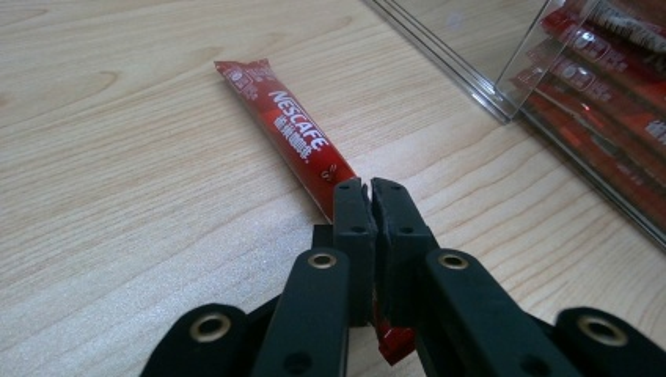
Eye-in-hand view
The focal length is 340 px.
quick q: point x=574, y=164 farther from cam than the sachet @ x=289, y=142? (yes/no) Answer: Yes.
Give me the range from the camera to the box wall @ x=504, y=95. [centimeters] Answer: 16.5 centimeters.
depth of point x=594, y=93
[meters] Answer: 0.139 meters.
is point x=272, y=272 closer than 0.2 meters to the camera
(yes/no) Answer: Yes.
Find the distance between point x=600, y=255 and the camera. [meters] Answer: 0.134 meters.
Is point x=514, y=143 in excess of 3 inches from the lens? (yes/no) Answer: Yes.
